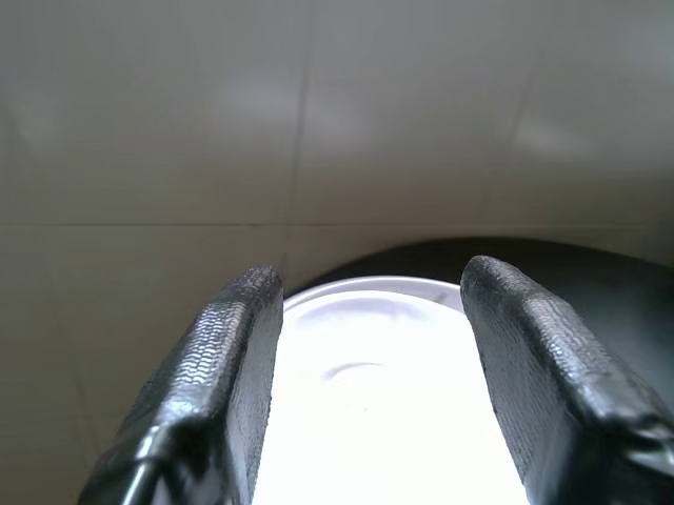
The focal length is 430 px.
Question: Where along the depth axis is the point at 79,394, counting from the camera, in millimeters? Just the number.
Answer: 408

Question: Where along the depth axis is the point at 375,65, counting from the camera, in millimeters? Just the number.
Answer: 299

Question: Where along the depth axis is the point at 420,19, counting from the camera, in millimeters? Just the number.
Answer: 290

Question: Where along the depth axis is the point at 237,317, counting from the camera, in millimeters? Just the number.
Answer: 71

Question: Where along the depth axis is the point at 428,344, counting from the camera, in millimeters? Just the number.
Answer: 226

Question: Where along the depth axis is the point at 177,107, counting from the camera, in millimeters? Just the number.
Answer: 276

